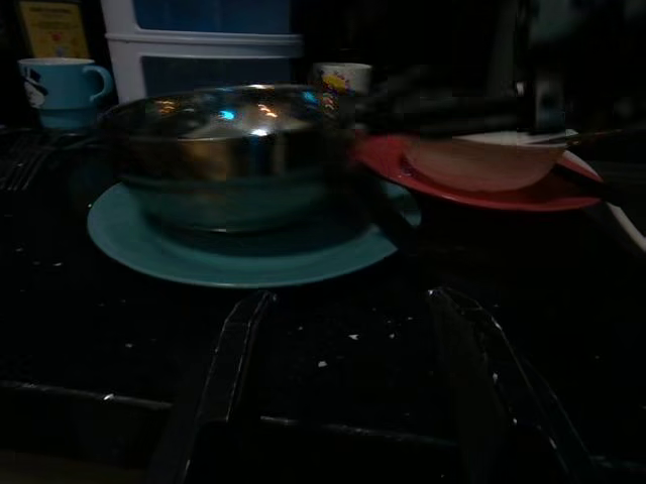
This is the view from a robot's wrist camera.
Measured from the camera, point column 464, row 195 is three hundred twenty-four millimetres away.
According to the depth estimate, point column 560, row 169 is three hundred fifty-three millimetres from the camera.
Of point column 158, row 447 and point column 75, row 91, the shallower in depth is point column 158, row 447.
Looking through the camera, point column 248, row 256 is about two hundred forty-five millimetres away.
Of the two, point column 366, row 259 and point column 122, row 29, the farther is point column 122, row 29.
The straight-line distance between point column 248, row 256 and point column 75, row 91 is four hundred thirteen millimetres.
